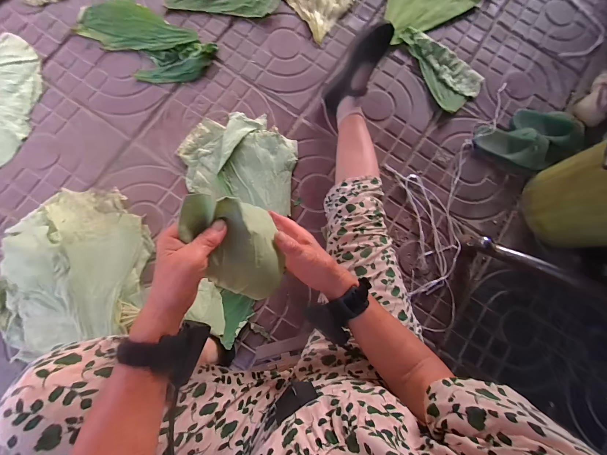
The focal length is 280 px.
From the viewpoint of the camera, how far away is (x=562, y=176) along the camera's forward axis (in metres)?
0.592

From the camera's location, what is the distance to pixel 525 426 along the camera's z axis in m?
0.223

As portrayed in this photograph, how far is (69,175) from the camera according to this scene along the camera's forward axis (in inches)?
27.42

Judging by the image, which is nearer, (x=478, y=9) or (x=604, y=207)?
(x=604, y=207)

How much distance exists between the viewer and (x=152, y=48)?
29.27 inches

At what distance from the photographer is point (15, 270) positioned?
57.1cm

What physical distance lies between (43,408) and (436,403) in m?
0.385

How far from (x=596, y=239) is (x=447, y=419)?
2.030 feet

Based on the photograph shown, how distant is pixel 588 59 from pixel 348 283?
1092 millimetres

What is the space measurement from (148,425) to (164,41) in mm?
853

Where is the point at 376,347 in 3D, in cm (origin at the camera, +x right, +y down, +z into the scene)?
(10.2, 16.8, 39.7)

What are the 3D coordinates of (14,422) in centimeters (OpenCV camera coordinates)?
(-26.4, 17.8, 26.1)

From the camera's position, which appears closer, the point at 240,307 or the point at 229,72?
the point at 240,307

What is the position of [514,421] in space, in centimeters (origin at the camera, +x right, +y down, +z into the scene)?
(17.2, 15.8, 23.1)

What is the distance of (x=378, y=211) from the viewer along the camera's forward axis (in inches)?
22.47

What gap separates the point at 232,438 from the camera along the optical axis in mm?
375

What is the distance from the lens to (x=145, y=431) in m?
0.271

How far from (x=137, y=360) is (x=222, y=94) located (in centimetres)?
68.9

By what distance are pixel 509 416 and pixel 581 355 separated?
73.3 cm

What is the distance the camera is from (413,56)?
0.808 meters

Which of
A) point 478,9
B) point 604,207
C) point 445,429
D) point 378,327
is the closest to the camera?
point 445,429

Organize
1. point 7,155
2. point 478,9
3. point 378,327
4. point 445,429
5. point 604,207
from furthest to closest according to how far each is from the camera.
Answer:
point 478,9 > point 7,155 > point 604,207 > point 378,327 > point 445,429

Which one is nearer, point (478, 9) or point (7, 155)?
point (7, 155)
